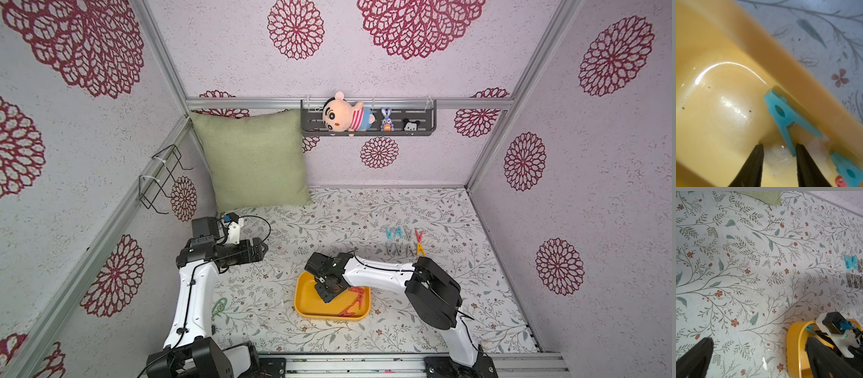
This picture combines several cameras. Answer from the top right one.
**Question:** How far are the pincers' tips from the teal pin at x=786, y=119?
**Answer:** The fingertips are 0.035 metres from the teal pin at x=786, y=119.

